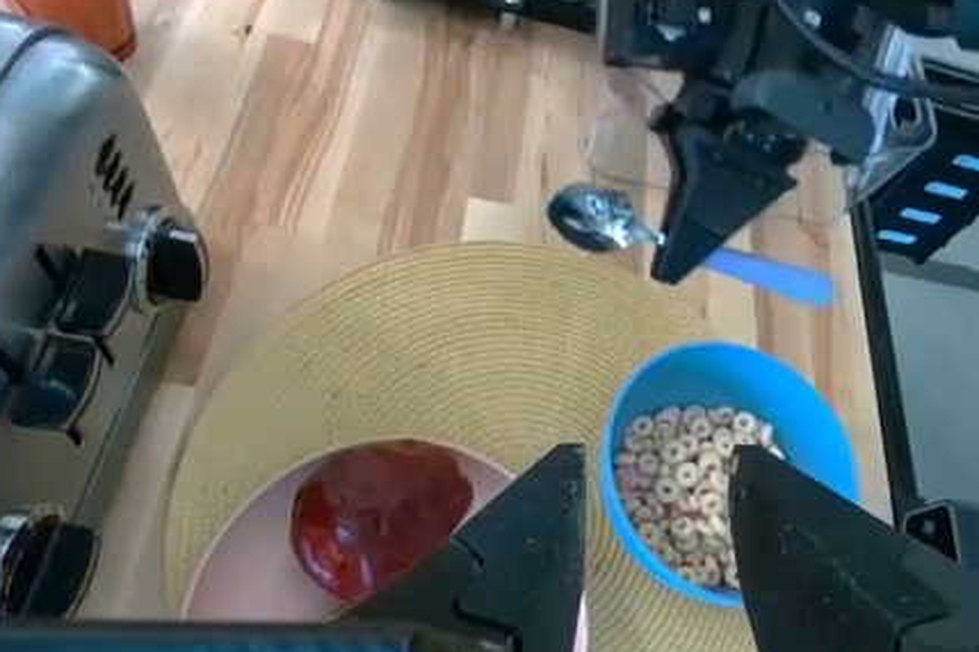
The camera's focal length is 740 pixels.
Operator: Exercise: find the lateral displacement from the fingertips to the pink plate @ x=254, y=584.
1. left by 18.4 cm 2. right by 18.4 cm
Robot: 1. left by 18.4 cm
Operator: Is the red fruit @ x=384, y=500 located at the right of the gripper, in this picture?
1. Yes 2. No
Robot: 2. No
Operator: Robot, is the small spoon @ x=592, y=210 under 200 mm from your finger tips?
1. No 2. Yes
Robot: 1. No
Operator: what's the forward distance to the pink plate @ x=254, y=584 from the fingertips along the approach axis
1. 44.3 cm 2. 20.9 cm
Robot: 2. 20.9 cm
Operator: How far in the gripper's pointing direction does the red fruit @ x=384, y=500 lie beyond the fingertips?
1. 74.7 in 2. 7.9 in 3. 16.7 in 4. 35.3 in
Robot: 2. 7.9 in
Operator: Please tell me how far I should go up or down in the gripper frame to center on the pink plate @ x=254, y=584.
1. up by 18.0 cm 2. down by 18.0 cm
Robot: 2. down by 18.0 cm
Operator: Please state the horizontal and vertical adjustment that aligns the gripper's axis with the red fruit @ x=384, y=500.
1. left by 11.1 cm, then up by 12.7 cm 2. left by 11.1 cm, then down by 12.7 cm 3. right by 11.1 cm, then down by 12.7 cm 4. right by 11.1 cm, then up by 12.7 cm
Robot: 2. left by 11.1 cm, then down by 12.7 cm
